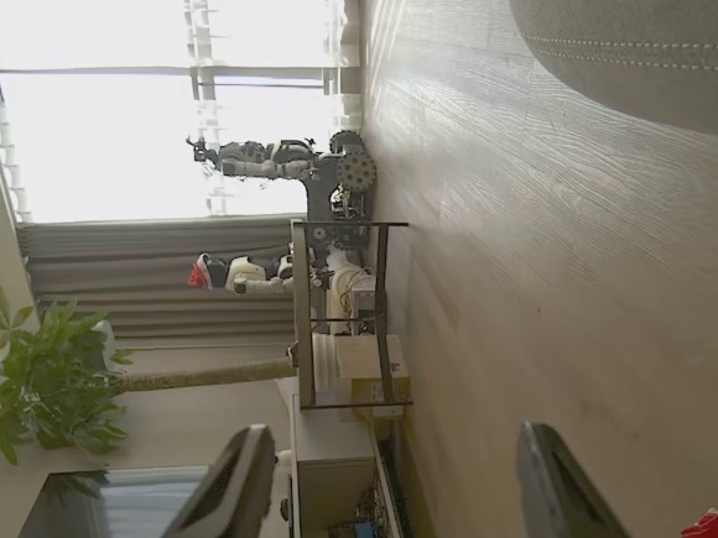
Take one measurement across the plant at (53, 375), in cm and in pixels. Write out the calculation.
Physical size: about 85.8 cm
Edges: (51, 448), (56, 303)
Size in pixels = sqrt((56 - 51)^2 + (448 - 303)^2) = 145 px
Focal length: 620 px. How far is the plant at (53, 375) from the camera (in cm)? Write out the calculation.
Distance = focal length * physical size / size in pixels = 620 * 85.8 / 145 = 366.9 cm
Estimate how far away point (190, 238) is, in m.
3.89
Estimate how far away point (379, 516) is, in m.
2.31
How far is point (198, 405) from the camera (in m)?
3.55
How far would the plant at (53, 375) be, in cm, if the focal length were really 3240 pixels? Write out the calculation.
Distance = focal length * physical size / size in pixels = 3240 * 85.8 / 145 = 1917.2 cm
